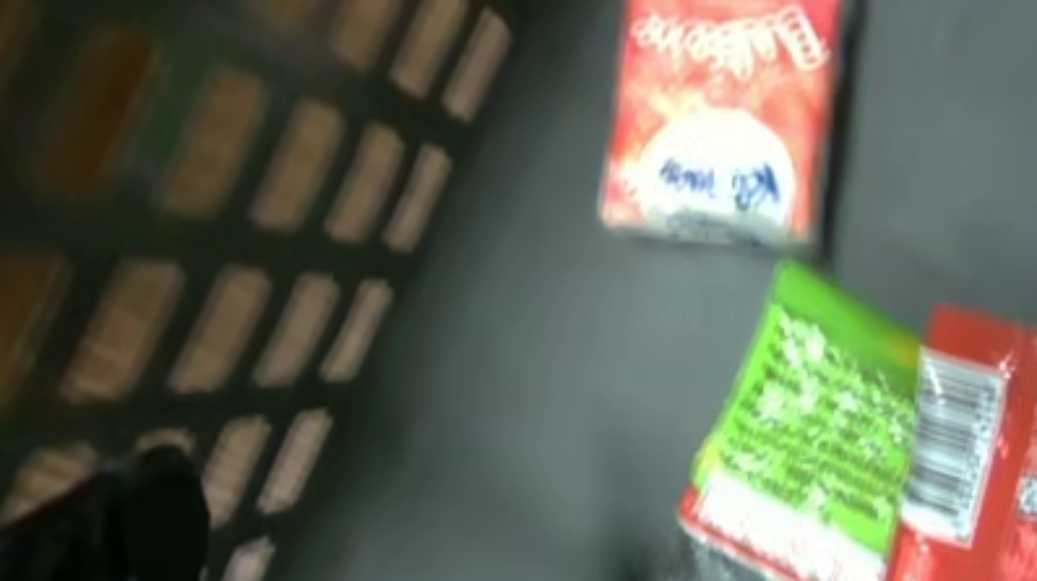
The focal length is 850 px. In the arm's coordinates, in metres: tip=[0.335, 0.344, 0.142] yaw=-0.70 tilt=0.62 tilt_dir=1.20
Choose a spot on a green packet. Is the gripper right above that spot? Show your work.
Green packet: at (801, 462)
Going straight down, the gripper lands at: (729, 385)
Error right in the image ≈ 0.018 m
Error up in the image ≈ -0.015 m
Image right, in the arm's axes = (cos(yaw), sin(yaw)) = (cos(-0.70), sin(-0.70)) = (0.765, -0.644)
Image up, in the arm's axes = (-sin(yaw), cos(yaw)) = (0.644, 0.765)
Move = error right × image right + error up × image up = 0.018 × (0.765, -0.644) + (-0.015) × (0.644, 0.765) = (0.004, -0.023) m
Goal = tip + move = (0.335, 0.344) + (0.004, -0.023) = (0.339, 0.321) m
Distance to move = √(0.004² + (-0.023)²) = 0.023 m
Lined up (within 0.02 m)? 0.023 ≥ 0.02, so no
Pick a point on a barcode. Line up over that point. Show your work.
Barcode: at (957, 399)
Going straight down, the gripper lands at: (729, 385)
Error right in the image ≈ 0.048 m
Error up in the image ≈ 0.002 m
Image right, in the arm's axes = (cos(yaw), sin(yaw)) = (cos(-0.70), sin(-0.70)) = (0.765, -0.644)
Image up, in the arm's axes = (-sin(yaw), cos(yaw)) = (0.644, 0.765)
Move = error right × image right + error up × image up = 0.048 × (0.765, -0.644) + 0.002 × (0.644, 0.765) = (0.038, -0.029) m
Goal = tip + move = (0.335, 0.344) + (0.038, -0.029) = (0.373, 0.315) m
Distance to move = √(0.038² + (-0.029)²) = 0.048 m
Already lined up (within 0.02 m)? 0.048 ≥ 0.02, so no
